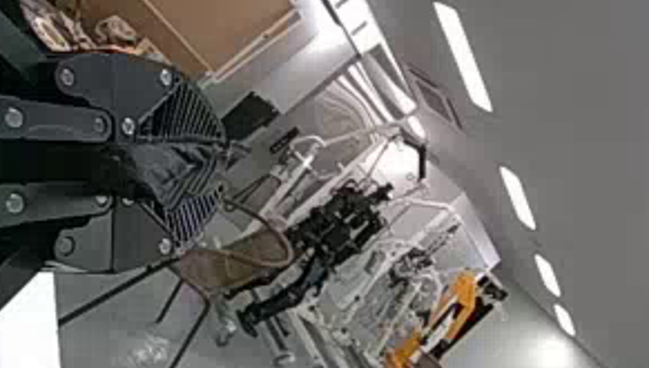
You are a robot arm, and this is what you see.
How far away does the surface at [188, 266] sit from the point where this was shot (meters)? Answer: approx. 1.996 meters
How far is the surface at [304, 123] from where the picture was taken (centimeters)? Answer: approx. 566.1 centimeters
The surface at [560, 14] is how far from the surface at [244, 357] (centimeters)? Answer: approx. 276.6 centimeters
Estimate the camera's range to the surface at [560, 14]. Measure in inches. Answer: approx. 103.2 inches
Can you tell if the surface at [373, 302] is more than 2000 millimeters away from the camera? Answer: yes
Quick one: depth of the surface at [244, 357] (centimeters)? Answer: approx. 303.3 centimeters
